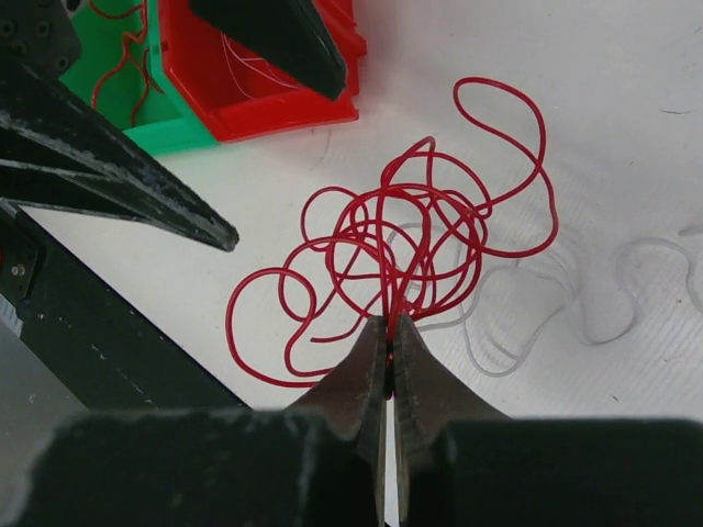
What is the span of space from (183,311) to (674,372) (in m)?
0.391

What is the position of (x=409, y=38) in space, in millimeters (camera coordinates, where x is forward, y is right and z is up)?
(332, 41, 158)

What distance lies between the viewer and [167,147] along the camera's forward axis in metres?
0.401

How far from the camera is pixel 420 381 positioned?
0.090 metres

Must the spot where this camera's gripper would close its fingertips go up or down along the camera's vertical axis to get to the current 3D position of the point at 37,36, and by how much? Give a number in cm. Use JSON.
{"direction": "up", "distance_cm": 8.8}

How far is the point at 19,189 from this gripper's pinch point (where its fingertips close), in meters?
0.119

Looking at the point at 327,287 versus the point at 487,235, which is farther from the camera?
the point at 327,287

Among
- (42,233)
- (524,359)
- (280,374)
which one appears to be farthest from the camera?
(42,233)

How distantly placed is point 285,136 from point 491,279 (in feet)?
0.651

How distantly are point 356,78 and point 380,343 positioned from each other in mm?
276

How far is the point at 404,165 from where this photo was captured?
1.112 ft

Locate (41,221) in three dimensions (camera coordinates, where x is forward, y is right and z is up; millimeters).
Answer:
(541, -333, 46)

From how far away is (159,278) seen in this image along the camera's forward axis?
46.1 centimetres

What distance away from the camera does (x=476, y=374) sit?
32.2cm

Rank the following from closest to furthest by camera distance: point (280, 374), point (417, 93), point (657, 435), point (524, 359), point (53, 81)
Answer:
1. point (657, 435)
2. point (53, 81)
3. point (524, 359)
4. point (417, 93)
5. point (280, 374)

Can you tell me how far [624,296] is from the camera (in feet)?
0.902

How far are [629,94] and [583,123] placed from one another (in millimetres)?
30

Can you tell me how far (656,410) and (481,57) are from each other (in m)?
0.250

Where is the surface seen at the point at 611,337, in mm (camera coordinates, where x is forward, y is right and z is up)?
(280, 161, -46)

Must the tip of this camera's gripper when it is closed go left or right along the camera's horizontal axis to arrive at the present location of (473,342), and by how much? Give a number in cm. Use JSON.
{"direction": "right", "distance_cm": 7.2}

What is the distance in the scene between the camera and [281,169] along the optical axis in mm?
389

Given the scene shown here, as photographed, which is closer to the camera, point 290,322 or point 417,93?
point 417,93

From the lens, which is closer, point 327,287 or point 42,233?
point 327,287

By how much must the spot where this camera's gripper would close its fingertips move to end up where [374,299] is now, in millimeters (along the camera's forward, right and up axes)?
(207, 5, -8)

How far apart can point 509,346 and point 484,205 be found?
3.78 inches

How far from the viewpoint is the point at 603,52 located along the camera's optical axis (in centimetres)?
27.4

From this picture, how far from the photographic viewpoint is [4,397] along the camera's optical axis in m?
0.597
